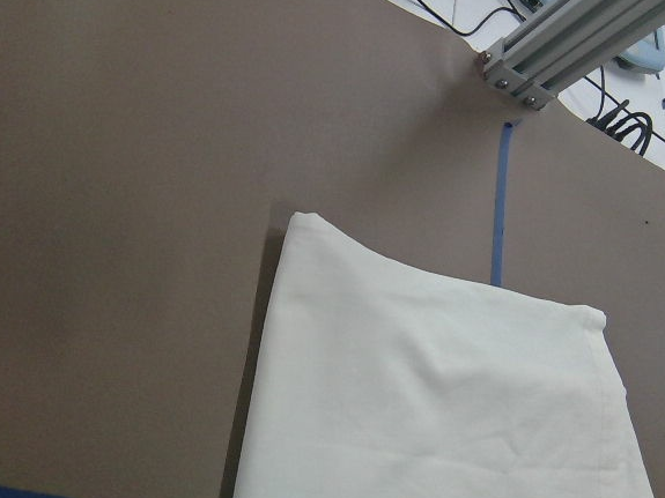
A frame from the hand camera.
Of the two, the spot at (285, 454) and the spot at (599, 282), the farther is the spot at (599, 282).
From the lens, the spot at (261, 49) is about 364 mm away.
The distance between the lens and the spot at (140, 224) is 287 mm.
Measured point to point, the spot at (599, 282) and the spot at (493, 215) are 122 mm apart.
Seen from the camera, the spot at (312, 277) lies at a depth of 327 mm.
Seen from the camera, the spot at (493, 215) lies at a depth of 423 mm.
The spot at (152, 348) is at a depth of 270 mm.
